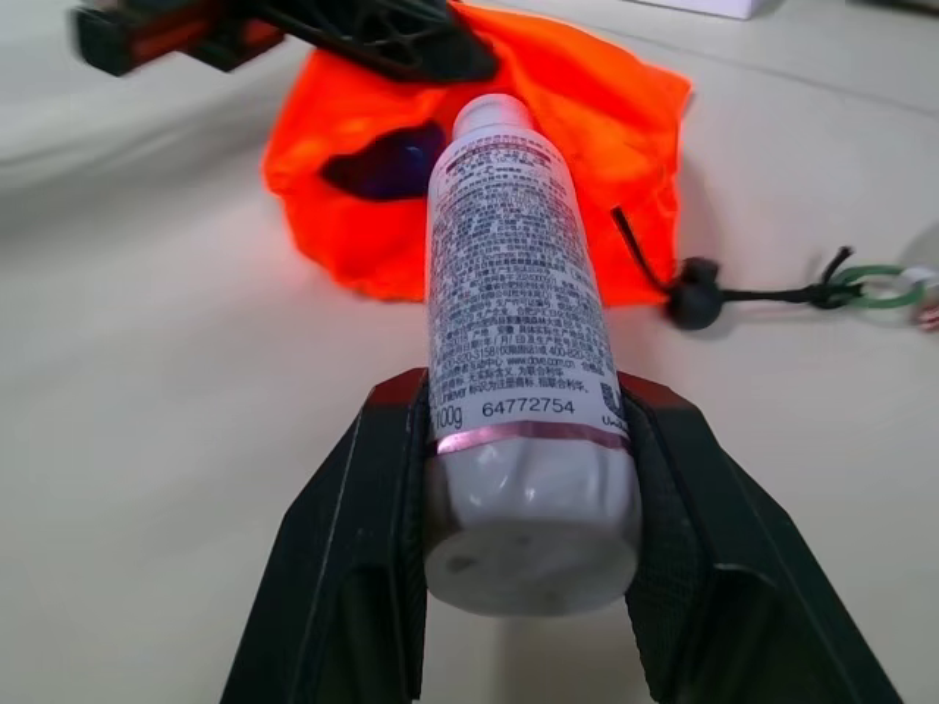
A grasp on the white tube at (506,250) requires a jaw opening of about 1.1in.
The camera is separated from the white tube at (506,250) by 3.7in.
